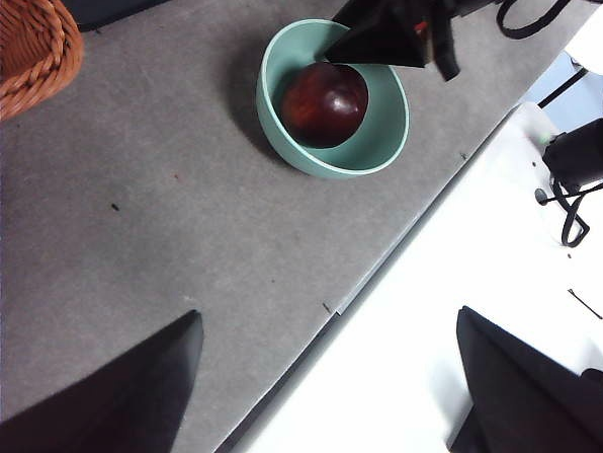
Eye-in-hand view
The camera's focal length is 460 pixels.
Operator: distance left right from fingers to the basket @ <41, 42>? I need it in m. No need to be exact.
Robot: 0.15 left
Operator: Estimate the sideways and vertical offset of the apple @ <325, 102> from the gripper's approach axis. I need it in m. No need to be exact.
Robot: 0.01 left, 0.03 up
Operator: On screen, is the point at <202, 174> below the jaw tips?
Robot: no
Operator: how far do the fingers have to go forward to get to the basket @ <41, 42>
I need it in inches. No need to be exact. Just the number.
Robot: 6
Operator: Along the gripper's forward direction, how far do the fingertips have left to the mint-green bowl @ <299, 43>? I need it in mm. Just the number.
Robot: 265
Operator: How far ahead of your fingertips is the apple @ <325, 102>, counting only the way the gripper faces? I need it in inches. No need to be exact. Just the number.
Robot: 9
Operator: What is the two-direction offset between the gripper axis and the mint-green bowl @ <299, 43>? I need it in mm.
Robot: 25 left, 68 up
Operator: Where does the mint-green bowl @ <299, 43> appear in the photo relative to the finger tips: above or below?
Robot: above
